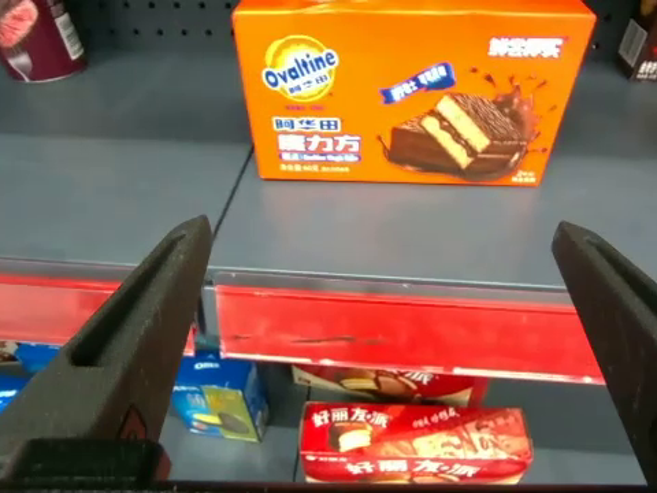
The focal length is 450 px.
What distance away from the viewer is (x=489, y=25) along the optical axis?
0.635ft

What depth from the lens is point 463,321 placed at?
21.3cm

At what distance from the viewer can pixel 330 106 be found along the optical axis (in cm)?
22.5

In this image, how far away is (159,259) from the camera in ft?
0.338

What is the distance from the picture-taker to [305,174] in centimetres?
25.7

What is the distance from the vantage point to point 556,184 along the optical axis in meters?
0.255

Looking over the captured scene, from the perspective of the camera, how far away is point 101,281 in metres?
0.238

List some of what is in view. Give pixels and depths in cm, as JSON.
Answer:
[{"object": "red box", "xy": [411, 438], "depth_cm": 43.4}]

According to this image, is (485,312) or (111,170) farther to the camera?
(111,170)

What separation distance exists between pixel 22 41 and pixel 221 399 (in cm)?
36.1

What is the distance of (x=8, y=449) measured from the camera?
2.51 inches

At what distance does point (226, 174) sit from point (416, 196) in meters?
0.115

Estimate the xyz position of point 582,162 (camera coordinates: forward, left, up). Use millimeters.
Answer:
(269, -159, 53)

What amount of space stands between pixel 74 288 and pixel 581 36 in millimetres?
274

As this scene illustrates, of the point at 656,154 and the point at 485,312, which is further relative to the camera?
the point at 656,154

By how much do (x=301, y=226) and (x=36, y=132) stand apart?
0.215 meters

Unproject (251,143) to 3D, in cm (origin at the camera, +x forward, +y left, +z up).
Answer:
(29.6, 5.0, 6.8)

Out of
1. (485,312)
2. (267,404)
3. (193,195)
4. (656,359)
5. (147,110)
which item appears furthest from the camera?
(267,404)
